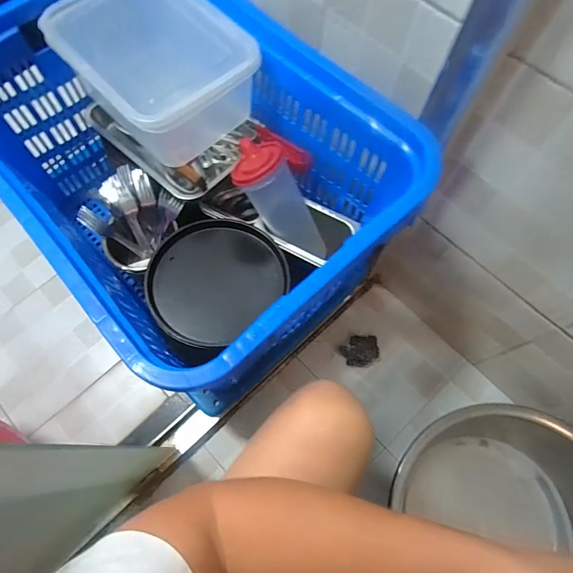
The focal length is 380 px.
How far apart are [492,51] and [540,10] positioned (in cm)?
5.1

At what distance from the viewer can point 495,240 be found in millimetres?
665

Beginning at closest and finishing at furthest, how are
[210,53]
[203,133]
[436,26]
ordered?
[436,26] → [210,53] → [203,133]

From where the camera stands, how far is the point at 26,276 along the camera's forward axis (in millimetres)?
942

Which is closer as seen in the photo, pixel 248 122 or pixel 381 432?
pixel 248 122

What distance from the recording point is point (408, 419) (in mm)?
835

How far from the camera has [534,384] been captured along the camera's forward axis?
2.651 feet

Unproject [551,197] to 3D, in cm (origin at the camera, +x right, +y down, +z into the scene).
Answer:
(36.0, -11.6, 56.3)

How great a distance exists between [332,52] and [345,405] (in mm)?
568

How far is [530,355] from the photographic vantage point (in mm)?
774

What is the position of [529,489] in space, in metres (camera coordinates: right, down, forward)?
(0.507, 0.430, 0.788)

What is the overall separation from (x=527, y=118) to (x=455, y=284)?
33.6cm

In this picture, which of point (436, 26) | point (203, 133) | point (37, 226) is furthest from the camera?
point (203, 133)

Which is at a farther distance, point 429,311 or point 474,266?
point 429,311

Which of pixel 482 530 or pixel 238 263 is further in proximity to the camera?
pixel 482 530

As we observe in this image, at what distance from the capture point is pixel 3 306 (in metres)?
0.92

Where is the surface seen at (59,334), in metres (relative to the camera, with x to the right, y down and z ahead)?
(-0.547, 0.119, 0.856)

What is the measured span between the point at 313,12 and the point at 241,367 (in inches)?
23.12

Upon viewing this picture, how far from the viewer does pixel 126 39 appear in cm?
61.2

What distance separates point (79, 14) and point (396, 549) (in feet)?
2.74

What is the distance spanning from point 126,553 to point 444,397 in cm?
77.3

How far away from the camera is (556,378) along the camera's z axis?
0.74 m

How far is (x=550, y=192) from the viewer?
0.56 meters
